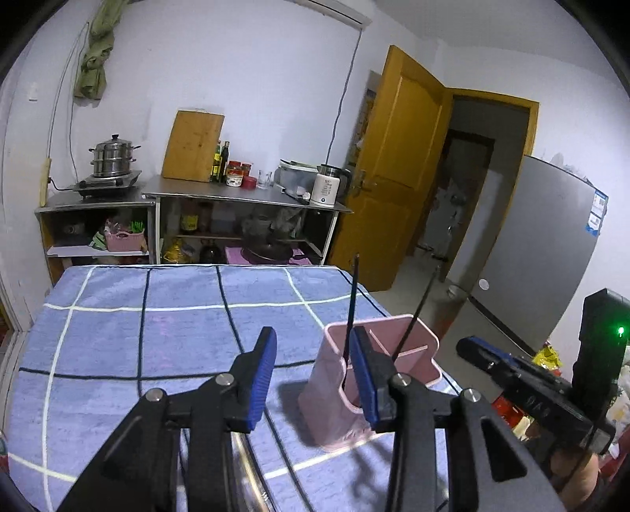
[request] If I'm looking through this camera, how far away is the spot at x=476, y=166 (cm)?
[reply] 249 cm.
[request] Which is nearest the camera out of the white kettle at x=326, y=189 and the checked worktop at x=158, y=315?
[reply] The checked worktop.
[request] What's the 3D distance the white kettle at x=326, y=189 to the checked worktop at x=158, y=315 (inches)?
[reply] 45 in.
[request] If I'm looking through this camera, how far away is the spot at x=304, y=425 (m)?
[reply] 0.27 m.
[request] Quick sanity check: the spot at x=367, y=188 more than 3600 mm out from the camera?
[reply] No.
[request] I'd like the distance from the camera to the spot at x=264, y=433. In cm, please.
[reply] 24 cm.
